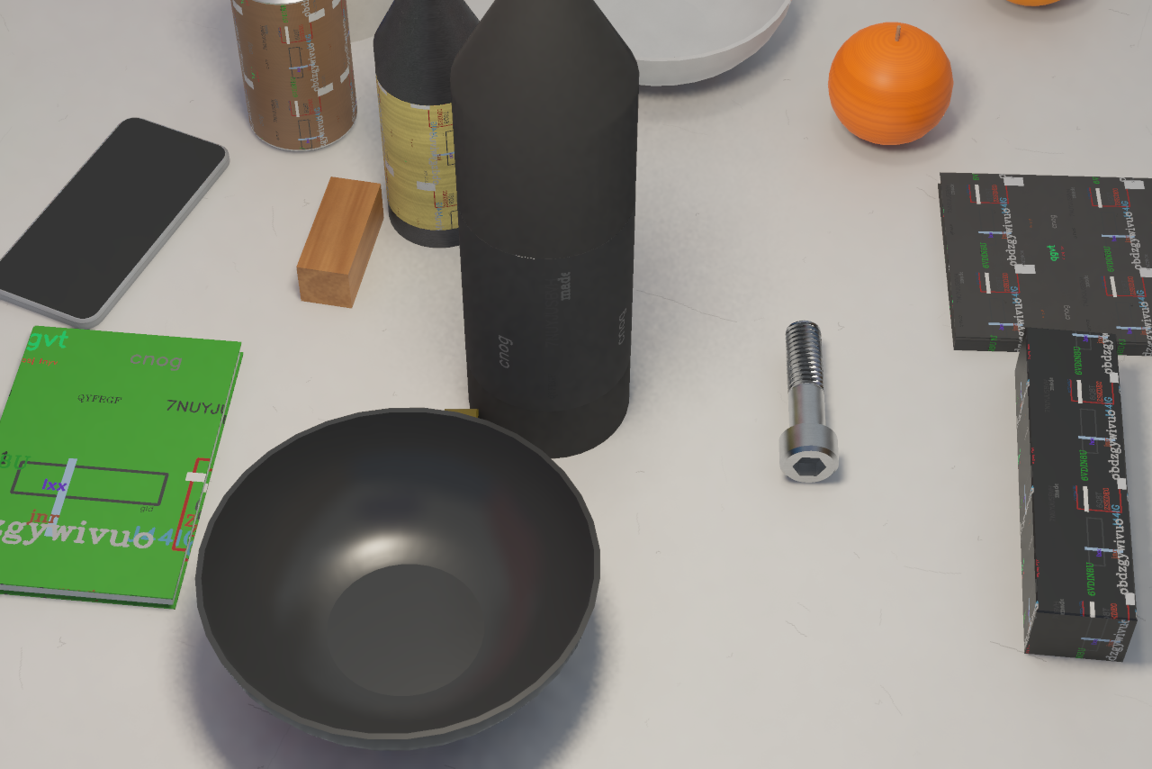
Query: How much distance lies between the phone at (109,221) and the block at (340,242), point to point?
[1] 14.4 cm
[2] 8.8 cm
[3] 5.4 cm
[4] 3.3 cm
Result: [1]
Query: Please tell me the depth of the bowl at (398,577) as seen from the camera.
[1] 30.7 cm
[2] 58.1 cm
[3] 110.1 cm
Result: [3]
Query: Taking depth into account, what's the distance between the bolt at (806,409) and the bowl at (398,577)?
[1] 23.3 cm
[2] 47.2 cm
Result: [1]
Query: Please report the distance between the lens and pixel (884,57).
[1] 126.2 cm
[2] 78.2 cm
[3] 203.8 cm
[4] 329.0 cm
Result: [1]
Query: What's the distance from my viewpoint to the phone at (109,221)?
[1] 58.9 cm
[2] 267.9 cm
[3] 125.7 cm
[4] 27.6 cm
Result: [3]
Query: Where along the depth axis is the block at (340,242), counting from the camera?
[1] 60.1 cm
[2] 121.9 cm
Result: [2]
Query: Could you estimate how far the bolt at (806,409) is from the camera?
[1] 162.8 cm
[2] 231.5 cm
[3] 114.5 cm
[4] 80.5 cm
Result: [3]
